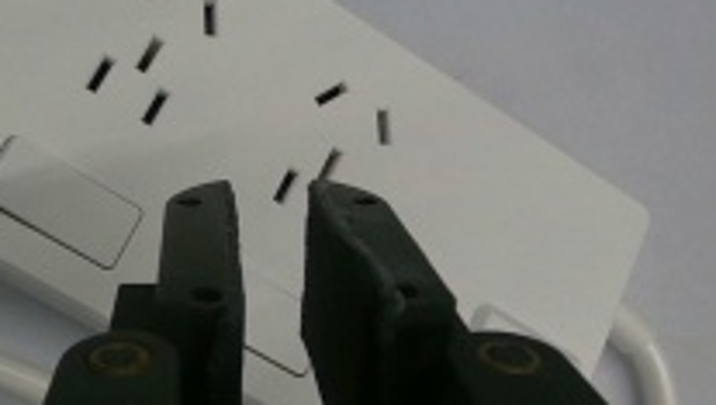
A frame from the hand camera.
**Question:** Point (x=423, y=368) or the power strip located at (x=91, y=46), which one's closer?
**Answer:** Point (x=423, y=368).

